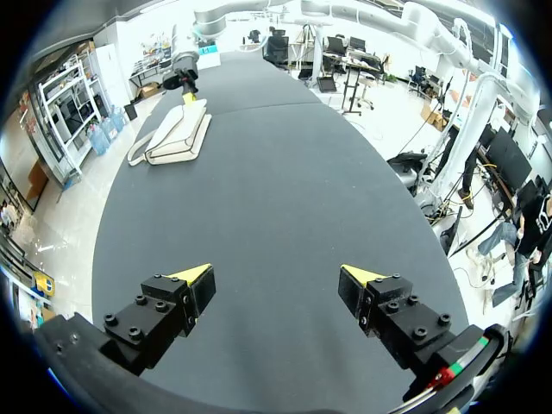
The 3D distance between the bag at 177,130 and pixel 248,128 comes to 18.6 centimetres.
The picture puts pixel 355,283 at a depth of 8.4 centimetres.
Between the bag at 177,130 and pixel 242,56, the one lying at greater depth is pixel 242,56.
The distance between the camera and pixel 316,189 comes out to 32.6 centimetres.
